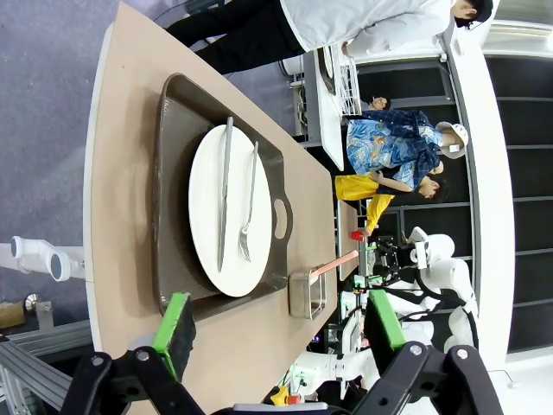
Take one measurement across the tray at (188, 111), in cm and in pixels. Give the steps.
True size ≈ 28.5 cm
Edges: (221, 104), (223, 312)
Apparent size = √((223 − 221)² + (312 − 104)²) = 208 px
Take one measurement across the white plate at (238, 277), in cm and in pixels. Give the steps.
True size ≈ 19.6 cm
Edges: (230, 157), (230, 295)
Apparent size = 295 − 157 = 138 px
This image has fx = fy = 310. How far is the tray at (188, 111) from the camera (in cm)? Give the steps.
Depth = focal length × true size / apparent size = 310 × 28.5 / 208 = 42.5 cm
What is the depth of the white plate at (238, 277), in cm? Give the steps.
Depth = focal length × true size / apparent size = 310 × 19.6 / 138 = 44.0 cm
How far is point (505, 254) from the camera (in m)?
3.617
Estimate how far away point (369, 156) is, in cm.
203.3
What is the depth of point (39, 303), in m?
0.781
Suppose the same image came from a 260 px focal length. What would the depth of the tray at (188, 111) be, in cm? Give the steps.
Depth = focal length × true size / apparent size = 260 × 28.5 / 208 = 35.6 cm
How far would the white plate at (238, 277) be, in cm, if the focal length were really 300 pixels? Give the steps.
Depth = focal length × true size / apparent size = 300 × 19.6 / 138 = 42.6 cm
